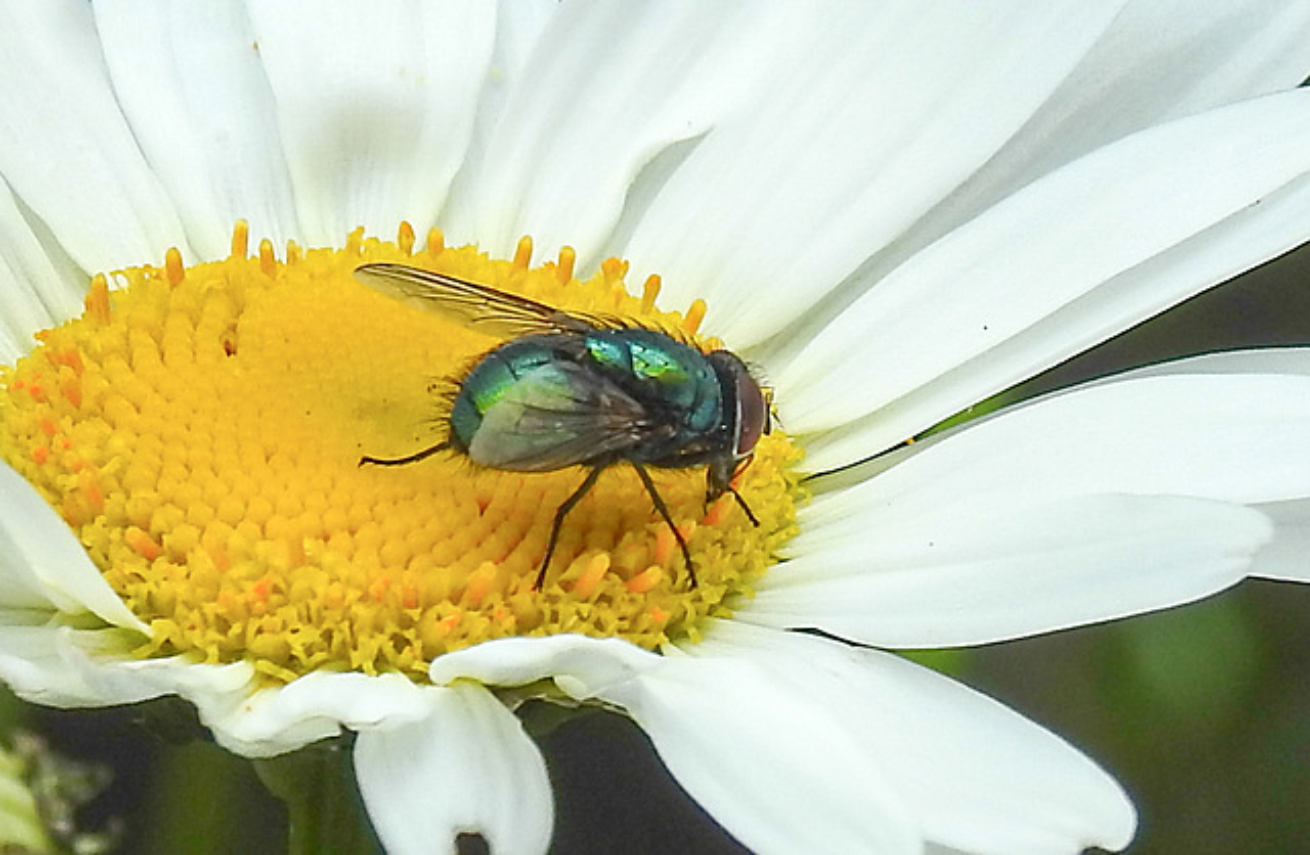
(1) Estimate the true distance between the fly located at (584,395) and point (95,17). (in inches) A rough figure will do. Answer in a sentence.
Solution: distance from the fly located at (584,395) to point (95,17) is roughly 1 inch
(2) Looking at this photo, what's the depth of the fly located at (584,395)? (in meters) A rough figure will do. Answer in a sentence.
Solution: The fly located at (584,395) has a depth from the camera of 0.08 meters.
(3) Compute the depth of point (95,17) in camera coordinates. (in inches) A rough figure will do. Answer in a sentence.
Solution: Measured from the camera, point (95,17) is 4 inches away.
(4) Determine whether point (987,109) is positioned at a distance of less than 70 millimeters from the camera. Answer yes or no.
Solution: No.
